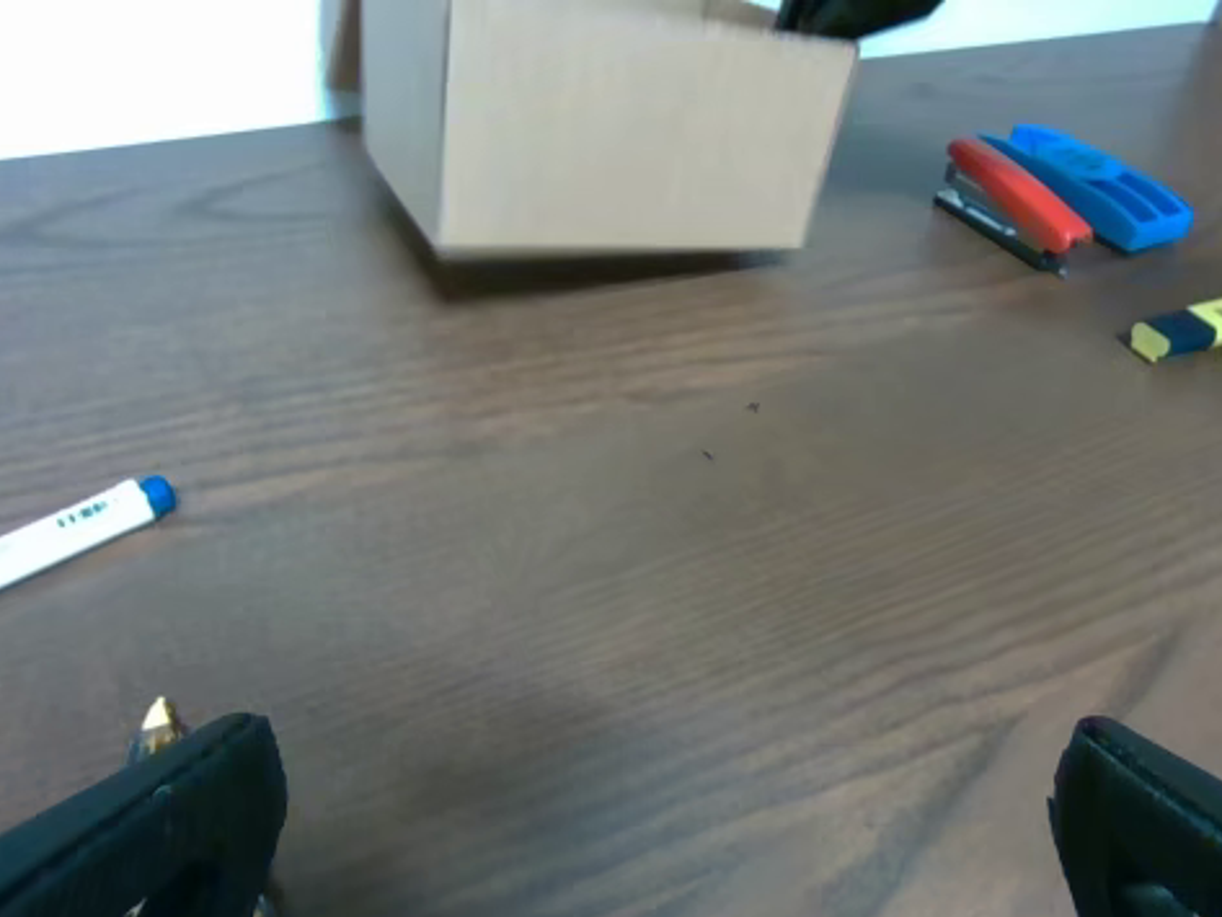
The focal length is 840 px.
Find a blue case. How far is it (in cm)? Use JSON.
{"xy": [1130, 207], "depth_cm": 48.6}
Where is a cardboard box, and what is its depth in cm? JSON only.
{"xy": [590, 127], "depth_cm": 34.5}
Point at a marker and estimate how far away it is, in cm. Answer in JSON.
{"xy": [21, 554], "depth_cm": 27.0}
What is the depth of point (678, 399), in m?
0.365
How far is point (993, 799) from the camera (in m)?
0.243
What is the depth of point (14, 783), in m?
0.227
